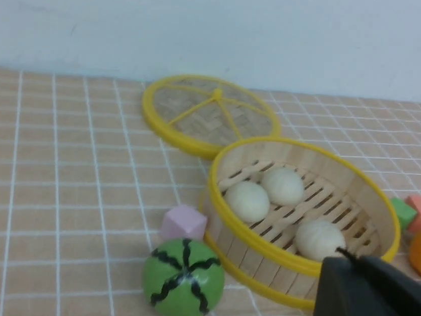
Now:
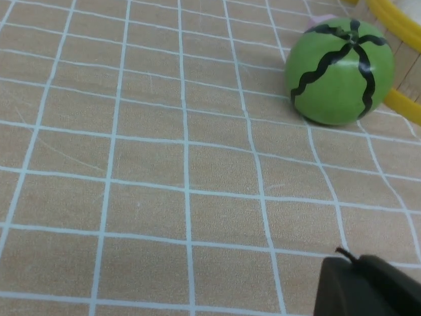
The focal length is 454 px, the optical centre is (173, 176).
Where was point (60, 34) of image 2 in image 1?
out of view
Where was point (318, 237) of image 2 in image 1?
out of view
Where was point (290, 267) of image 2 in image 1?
out of view
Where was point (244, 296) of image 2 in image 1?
out of view
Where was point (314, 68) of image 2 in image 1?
[159, 291]
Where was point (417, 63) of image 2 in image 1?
[248, 252]
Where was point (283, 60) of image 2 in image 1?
[148, 247]
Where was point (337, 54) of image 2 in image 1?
[174, 282]
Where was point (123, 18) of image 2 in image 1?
[6, 230]
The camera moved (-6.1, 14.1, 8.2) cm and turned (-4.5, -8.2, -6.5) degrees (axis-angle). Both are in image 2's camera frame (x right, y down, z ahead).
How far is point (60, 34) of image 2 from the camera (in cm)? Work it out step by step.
Same point in image 1: out of view, so can't triangulate
Depth ≈ 36.7 cm
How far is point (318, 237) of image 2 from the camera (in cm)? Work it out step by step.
Same point in image 1: out of view, so can't triangulate
Depth ≈ 27.0 cm
